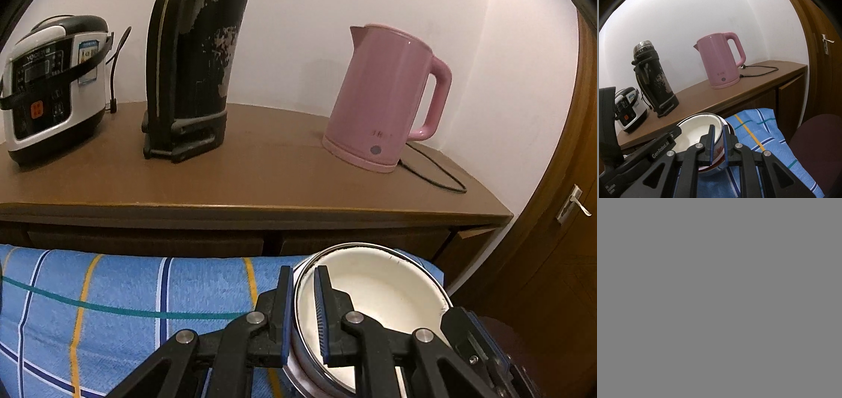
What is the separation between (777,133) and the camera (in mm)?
207

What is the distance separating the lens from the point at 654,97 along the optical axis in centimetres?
29.5

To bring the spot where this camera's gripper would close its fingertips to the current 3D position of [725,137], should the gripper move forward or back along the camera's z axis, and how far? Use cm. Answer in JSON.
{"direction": "back", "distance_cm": 3.5}

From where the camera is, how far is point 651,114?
0.429m

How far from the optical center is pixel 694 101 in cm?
36.3

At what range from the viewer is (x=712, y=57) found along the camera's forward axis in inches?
13.24

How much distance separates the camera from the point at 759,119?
252 millimetres

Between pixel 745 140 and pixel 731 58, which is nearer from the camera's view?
pixel 745 140

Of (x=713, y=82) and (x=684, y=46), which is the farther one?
(x=684, y=46)

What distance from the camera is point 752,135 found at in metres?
0.192

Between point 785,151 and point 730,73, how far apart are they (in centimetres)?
32.6

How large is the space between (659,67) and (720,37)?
27.4 centimetres

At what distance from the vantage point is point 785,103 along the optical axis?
0.351 metres

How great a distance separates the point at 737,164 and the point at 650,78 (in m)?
0.374

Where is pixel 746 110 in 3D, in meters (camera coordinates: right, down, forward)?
(0.091, 0.021, 0.286)

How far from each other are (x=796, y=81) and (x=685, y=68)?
66.8 cm

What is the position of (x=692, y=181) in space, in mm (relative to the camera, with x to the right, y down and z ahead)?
(-15, 46, 41)

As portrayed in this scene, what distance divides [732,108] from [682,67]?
0.464 m

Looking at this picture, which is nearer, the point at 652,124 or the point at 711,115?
the point at 711,115

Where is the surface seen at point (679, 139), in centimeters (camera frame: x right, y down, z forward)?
(-7.7, 7.1, 16.9)

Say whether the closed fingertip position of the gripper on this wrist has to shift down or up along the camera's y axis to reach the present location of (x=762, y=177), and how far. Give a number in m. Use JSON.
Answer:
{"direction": "down", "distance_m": 0.022}

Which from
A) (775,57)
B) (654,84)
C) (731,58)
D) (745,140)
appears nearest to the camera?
(745,140)

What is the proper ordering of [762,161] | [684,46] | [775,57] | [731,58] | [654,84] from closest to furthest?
[762,161]
[654,84]
[731,58]
[684,46]
[775,57]

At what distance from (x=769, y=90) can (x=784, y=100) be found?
102mm

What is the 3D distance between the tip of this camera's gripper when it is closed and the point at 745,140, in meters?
0.095

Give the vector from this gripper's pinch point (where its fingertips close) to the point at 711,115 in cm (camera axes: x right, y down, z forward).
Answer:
(-1.3, -1.6, 4.0)

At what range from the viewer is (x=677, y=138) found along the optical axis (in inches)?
6.49
